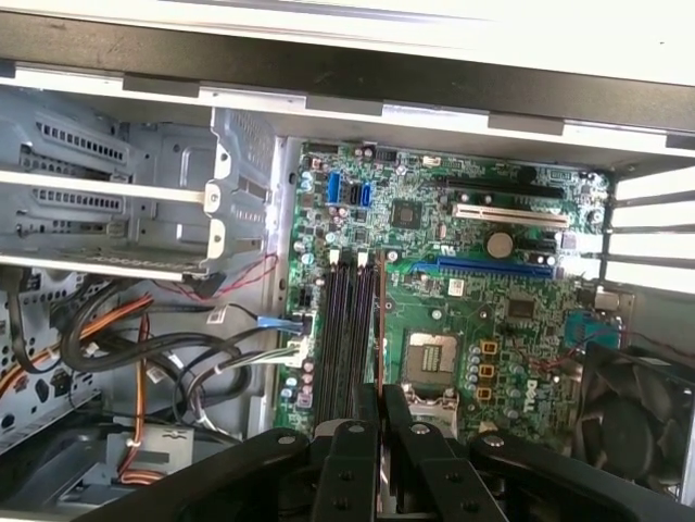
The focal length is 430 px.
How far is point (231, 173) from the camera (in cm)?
20.8
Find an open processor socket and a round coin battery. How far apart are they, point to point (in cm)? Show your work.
Open processor socket: pixel (434, 353), depth ≈ 34.3 cm
Round coin battery: pixel (500, 243), depth ≈ 33.1 cm
Difference in the image plane ≈ 10.0 cm
Depth difference = 34.3 − 33.1 = 1.2 cm
Total distance = √(difference in the image plane² + depth difference²) = √(10.0² + 1.2²) = 10.1 cm
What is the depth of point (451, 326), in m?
0.34
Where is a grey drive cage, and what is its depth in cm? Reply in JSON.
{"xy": [130, 186], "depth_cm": 19.5}
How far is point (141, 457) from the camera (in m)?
0.30
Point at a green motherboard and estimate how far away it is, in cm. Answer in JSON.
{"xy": [455, 288], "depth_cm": 33.9}
